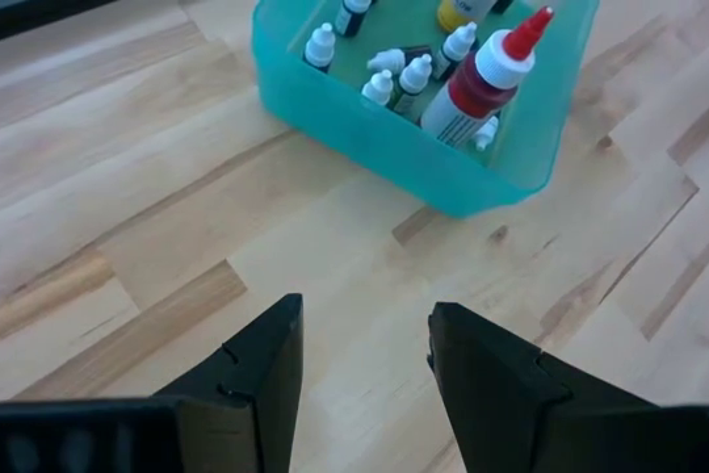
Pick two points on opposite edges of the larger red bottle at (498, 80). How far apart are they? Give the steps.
True size ≈ 3.1 cm
Opposite edges: (473, 55), (513, 95)
Apparent size = sqrt((513 - 473)^2 + (95 - 55)^2) = 57 px
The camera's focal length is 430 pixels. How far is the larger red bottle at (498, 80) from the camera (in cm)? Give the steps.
Depth = focal length * true size / apparent size = 430 * 3.1 / 57 = 23.4 cm
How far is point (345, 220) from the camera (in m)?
0.273
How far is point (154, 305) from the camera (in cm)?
23.0
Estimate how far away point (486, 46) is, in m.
0.219
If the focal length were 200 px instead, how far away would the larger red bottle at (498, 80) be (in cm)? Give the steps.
Depth = focal length * true size / apparent size = 200 * 3.1 / 57 = 10.9 cm
